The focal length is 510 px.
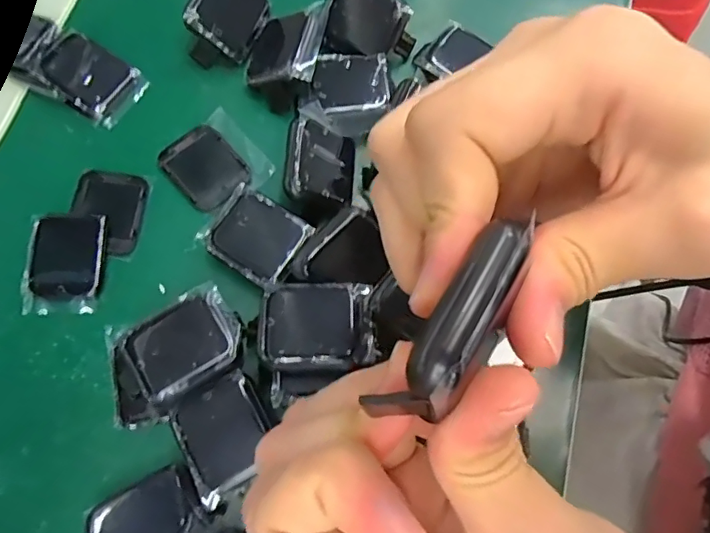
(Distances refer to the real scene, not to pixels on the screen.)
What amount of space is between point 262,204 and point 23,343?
4.75 inches

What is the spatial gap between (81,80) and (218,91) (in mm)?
66

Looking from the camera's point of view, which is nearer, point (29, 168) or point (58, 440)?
point (58, 440)

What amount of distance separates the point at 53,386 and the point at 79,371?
12mm

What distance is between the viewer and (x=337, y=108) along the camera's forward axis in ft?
0.81

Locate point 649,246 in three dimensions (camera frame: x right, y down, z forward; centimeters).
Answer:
(6.5, -0.4, 11.3)

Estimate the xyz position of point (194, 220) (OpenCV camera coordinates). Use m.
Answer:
(-0.077, -0.022, 0.246)

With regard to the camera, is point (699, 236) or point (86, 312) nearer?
point (699, 236)

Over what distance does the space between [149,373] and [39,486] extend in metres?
0.07

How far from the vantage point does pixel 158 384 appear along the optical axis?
202 mm

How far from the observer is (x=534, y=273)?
0.12 metres

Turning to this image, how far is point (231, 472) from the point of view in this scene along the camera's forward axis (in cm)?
19.9

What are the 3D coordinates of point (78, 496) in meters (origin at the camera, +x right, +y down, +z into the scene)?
(-0.114, 0.095, 0.211)

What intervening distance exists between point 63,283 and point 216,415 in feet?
0.31

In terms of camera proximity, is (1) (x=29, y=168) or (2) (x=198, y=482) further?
(1) (x=29, y=168)

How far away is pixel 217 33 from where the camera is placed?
10.08 inches

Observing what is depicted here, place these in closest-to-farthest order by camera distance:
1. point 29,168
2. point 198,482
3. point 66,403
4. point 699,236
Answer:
point 699,236
point 198,482
point 66,403
point 29,168

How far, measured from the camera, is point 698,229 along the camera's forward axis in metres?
0.11

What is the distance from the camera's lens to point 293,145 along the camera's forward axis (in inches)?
9.26

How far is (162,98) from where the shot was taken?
0.26 meters

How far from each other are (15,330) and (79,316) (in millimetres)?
27

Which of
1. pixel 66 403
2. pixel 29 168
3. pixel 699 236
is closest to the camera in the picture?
pixel 699 236

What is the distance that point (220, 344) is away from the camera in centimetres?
21.1
